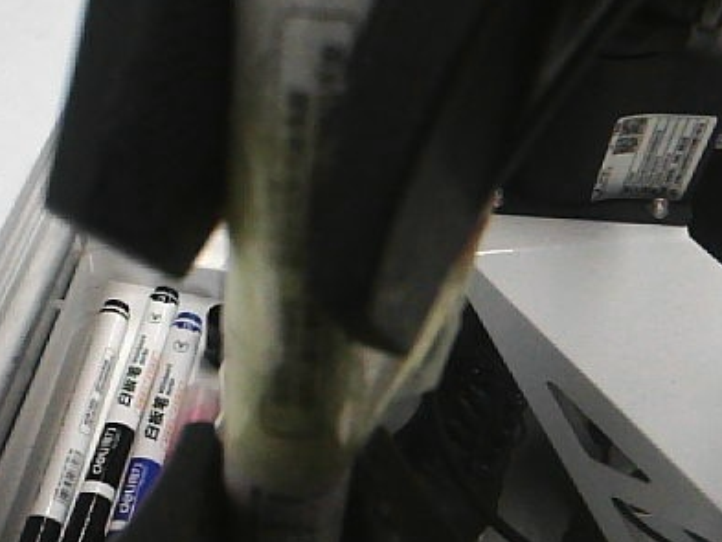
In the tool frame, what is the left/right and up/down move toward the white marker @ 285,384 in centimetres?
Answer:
Right 0.0 centimeters / up 2.7 centimeters
